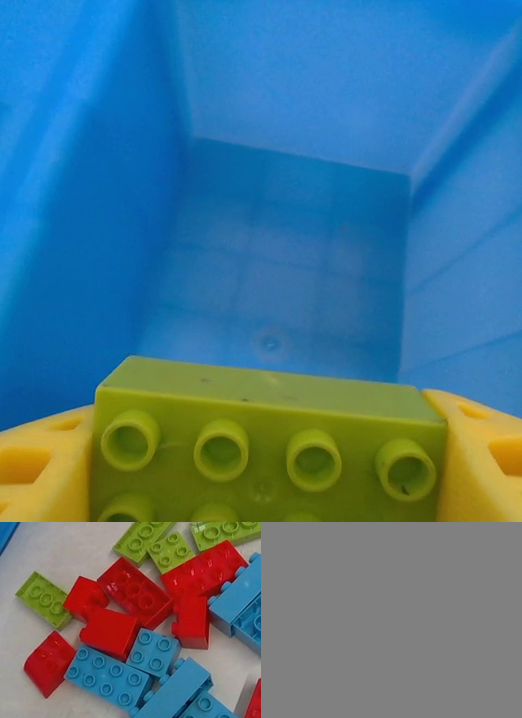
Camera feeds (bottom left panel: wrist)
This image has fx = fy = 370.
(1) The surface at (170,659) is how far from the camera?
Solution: Its depth is about 28.2 cm.
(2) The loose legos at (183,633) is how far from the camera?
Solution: Its depth is about 27.6 cm.
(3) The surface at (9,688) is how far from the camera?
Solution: Its depth is about 32.7 cm.
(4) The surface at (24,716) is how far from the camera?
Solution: Its depth is about 31.4 cm.
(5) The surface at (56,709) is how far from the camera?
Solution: Its depth is about 31.0 cm.
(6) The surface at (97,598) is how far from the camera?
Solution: Its depth is about 31.5 cm.
